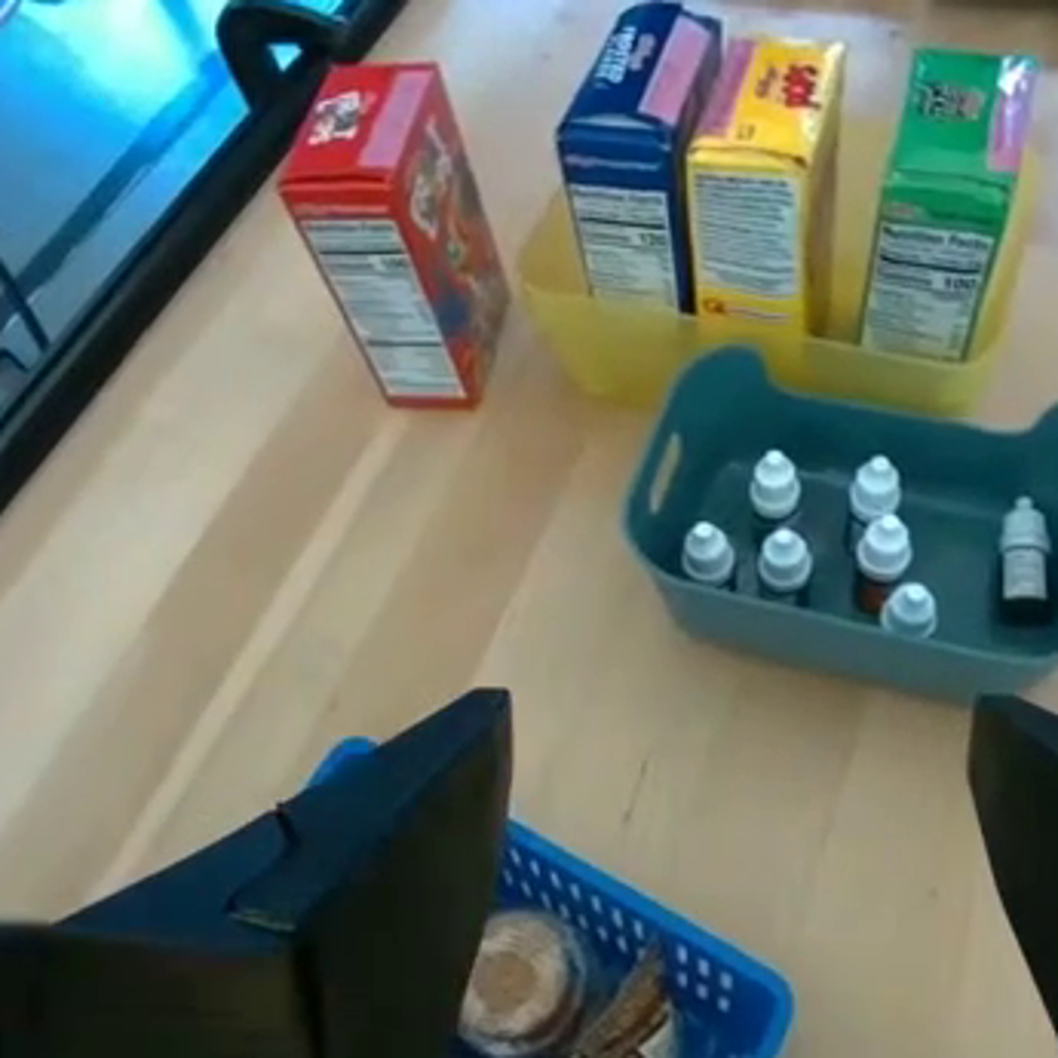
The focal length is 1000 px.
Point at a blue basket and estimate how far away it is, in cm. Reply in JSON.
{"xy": [731, 995], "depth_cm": 26.7}
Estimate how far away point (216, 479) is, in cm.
43.4
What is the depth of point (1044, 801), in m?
0.089
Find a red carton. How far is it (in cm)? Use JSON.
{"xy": [375, 185], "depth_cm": 33.8}
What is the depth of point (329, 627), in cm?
39.0
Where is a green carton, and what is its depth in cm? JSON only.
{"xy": [967, 102], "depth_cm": 31.6}
